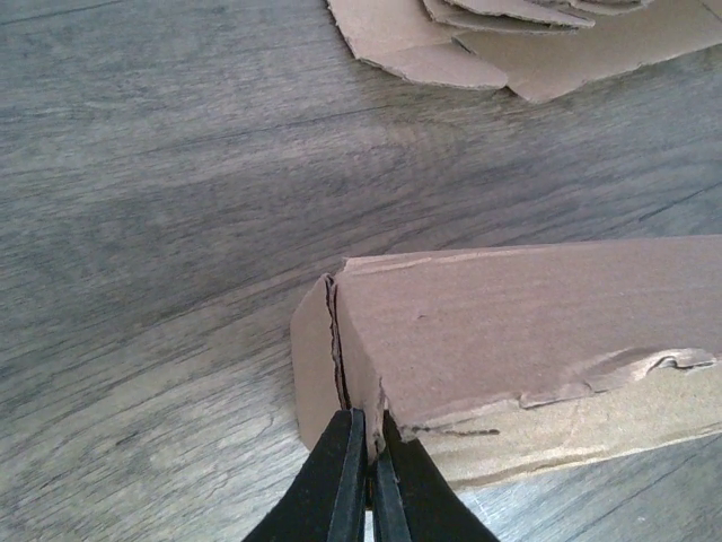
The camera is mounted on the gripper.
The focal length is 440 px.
- Depth ordering question: the point at (70, 239) in front of the point at (448, 165) relative to the camera?
- Yes
- Report the depth value at the point at (54, 134). Report lengths in centimeters.
- Roughly 17.5cm
- How far does the camera sit from the point at (651, 482) in centimeters?
- Roughly 21.8cm
